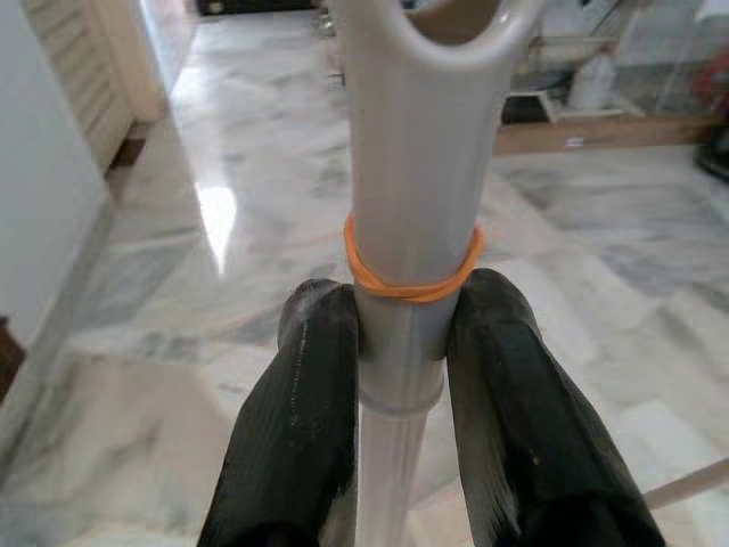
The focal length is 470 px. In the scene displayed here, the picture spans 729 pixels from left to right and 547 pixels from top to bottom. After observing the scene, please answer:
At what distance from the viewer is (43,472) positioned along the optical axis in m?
0.83

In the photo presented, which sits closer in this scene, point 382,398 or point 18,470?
point 382,398

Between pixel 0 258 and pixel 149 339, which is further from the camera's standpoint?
pixel 149 339

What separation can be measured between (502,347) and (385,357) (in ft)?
0.10

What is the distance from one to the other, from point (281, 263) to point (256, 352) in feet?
0.97

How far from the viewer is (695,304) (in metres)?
1.11

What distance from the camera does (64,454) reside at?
0.85m

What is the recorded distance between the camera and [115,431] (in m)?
0.88

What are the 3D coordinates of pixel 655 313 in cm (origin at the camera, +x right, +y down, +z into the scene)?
(66.7, 10.2, 108.6)

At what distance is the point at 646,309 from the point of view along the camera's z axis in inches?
43.25

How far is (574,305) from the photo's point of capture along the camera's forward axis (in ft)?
3.64

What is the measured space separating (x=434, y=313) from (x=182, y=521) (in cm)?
86.9

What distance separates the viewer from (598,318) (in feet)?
3.53

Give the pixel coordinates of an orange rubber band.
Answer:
(412, 292)

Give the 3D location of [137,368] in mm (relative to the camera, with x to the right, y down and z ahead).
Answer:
(-491, 208, 978)

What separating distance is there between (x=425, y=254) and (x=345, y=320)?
19 millimetres

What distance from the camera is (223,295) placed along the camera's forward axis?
3.745 feet

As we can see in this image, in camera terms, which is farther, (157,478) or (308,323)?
(157,478)
